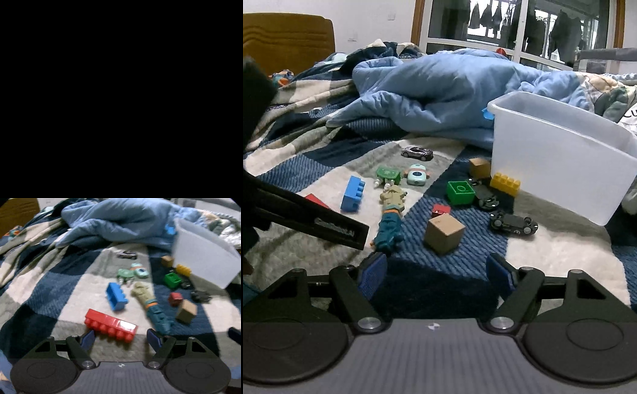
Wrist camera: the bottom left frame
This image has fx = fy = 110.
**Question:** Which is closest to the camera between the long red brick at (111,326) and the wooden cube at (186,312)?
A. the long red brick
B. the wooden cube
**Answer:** A

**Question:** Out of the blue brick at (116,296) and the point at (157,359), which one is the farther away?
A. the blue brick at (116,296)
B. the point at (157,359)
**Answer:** A

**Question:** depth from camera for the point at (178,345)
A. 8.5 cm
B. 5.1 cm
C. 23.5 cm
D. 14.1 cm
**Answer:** A

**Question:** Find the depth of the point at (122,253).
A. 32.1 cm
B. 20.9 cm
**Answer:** A

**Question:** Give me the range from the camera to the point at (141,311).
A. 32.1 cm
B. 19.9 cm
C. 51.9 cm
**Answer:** B

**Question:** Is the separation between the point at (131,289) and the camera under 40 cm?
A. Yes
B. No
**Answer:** A

